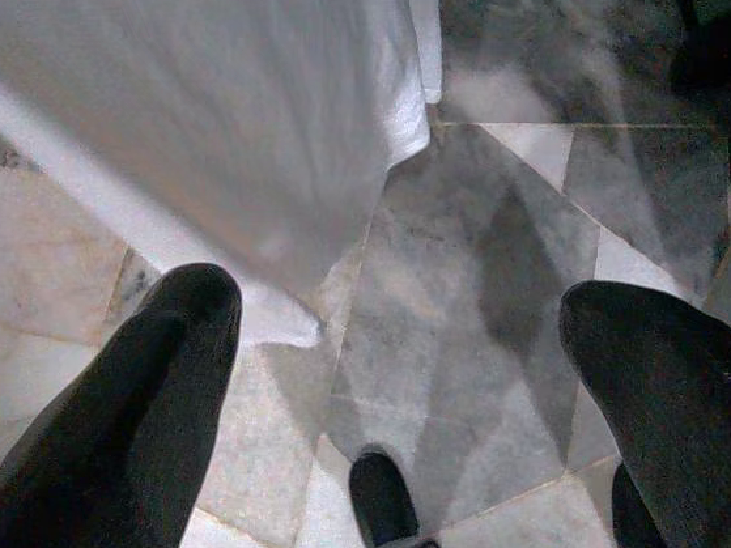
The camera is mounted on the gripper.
Q1. If I'm looking through this camera, how far away is the point at x=216, y=267 in cm? Just the number.
A1. 9.7

Q2. need distance the point at x=681, y=402 to the point at x=137, y=531
(Unit: cm) Just the number.
A2. 7.0

Q3. What's the z-distance of the point at x=681, y=402 from the camera in cm? Just the number.
A3. 6.9

Q4. From the point at x=489, y=219, how far is the point at x=723, y=344 in cm? Just the number.
A4. 63.7

Q5. From this vantage point, how far off is the point at x=137, y=531 in cm? Just the number.
A5. 6.3

Q6. Compare the depth of the point at x=729, y=529 and the point at x=489, y=219. Which is farther?
A6. point at x=489, y=219

